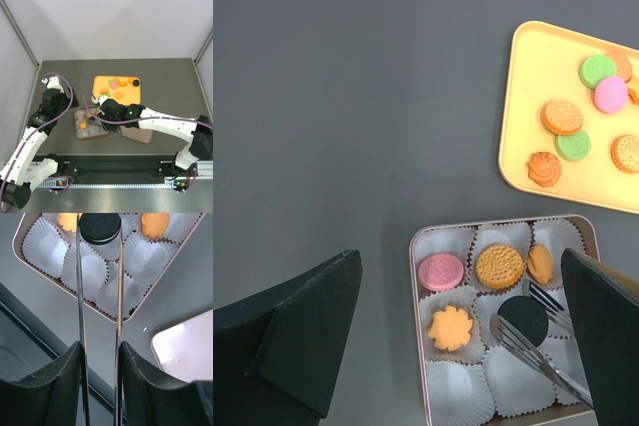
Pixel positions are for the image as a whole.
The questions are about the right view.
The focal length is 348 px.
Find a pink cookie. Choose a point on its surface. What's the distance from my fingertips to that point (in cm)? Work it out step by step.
Where the fingertips would meet: pixel (460, 258), depth ≈ 14.9 cm
Pink cookie: pixel (439, 271), depth ≈ 33.6 cm
Ahead = object depth − fingertip depth = 33.6 − 14.9 = 18.7 cm
Right of the fingertips ≈ -1.9 cm
Down from the fingertips ≈ 3.7 cm
Straight-line distance = √(ahead² + right² + down²) = √(18.7² + (-1.9)² + 3.7²) = 19.2 cm
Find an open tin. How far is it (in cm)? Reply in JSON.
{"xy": [456, 391], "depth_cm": 33.9}
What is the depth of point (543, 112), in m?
0.408
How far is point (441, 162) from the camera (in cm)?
38.1
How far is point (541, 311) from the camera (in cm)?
32.4
